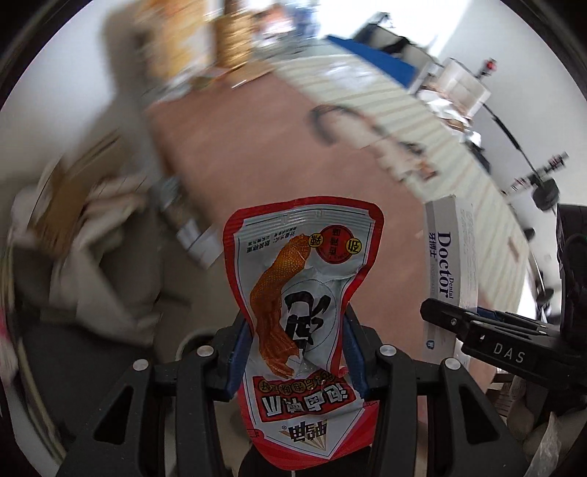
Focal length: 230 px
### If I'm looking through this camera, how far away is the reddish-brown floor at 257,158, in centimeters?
roughly 35.9cm

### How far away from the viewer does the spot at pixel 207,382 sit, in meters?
roughly 0.065m

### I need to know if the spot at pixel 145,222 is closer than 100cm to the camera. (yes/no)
yes

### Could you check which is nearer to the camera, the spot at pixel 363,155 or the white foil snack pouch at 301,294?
the white foil snack pouch at 301,294

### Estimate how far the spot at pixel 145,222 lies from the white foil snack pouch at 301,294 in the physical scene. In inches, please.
roughly 25.8in

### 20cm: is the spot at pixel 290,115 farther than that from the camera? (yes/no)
yes

